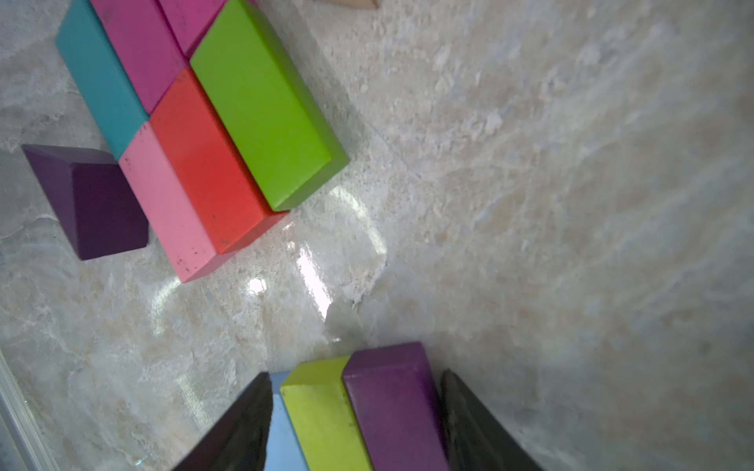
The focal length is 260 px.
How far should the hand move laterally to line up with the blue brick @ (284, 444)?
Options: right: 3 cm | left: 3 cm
left: 3 cm
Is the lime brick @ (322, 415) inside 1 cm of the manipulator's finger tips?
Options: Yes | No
No
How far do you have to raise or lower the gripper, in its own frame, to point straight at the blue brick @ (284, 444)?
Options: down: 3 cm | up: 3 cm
down: 3 cm
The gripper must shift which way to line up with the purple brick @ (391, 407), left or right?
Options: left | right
right
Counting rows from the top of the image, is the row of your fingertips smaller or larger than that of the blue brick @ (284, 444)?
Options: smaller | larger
smaller
